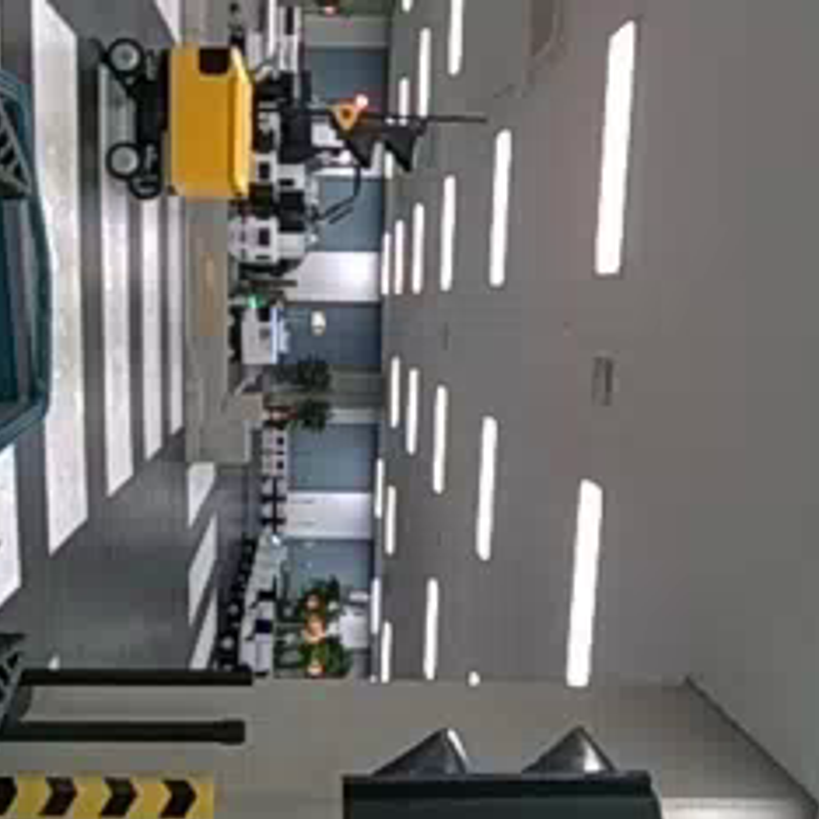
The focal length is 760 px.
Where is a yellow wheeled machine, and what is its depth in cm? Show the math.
Location: (190, 89)
Edges: (175, 195), (181, 48)
Apparent size = sqrt((181 - 175)^2 + (195 - 48)^2) = 147 px
True size ≈ 73.1 cm
Distance = focal length * true size / apparent size = 760 * 73.1 / 147 = 377.9 cm
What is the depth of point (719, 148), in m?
3.03
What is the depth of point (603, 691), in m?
3.09
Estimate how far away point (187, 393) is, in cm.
666.2
